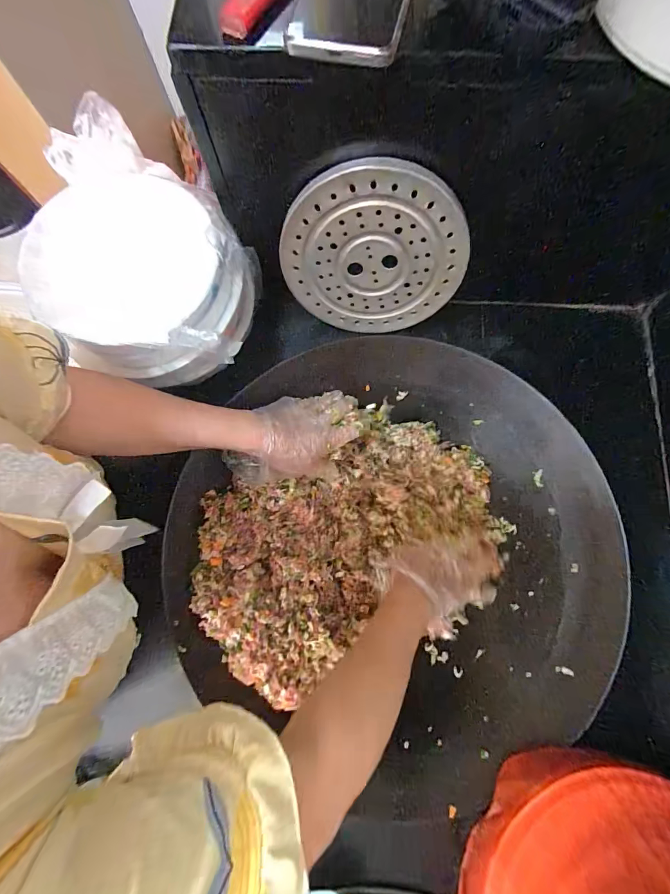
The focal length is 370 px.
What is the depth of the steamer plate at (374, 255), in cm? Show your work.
Endpoints: (278, 248), (470, 248)
Real size ≈ 22.0 cm
Apparent size = 470 - 278 = 192 px
Distance = focal length * real size / apparent size = 370 * 22.0 / 192 = 42.4 cm
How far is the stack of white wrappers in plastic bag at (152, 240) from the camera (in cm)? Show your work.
Endpoints: (44, 154), (246, 336)
Real size ≈ 29.8 cm
Apparent size = sqrt((246 - 44)^2 + (336 - 154)^2) = 272 px
Distance = focal length * real size / apparent size = 370 * 29.8 / 272 = 40.5 cm
